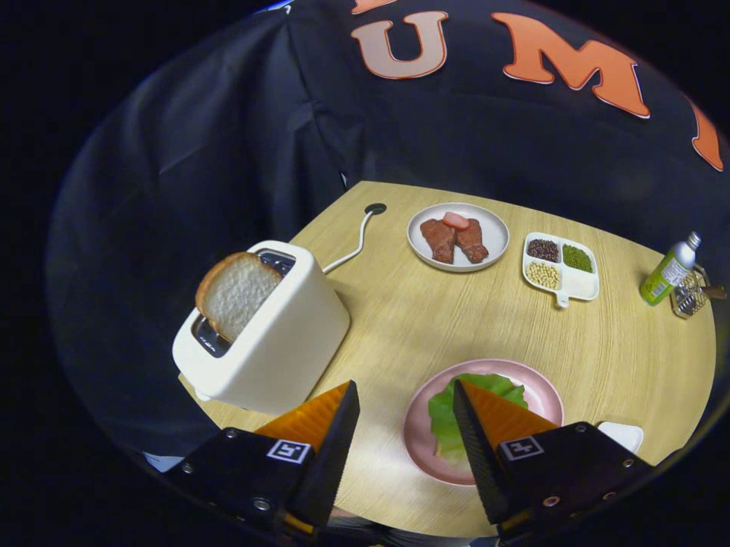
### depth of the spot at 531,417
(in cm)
Roughly 7.2 cm

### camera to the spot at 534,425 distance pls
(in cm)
Roughly 6.5 cm

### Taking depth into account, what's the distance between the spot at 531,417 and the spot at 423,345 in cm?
Roughly 27.2 cm

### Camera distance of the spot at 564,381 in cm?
Roughly 23.3 cm

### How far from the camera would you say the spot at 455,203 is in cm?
Roughly 51.6 cm

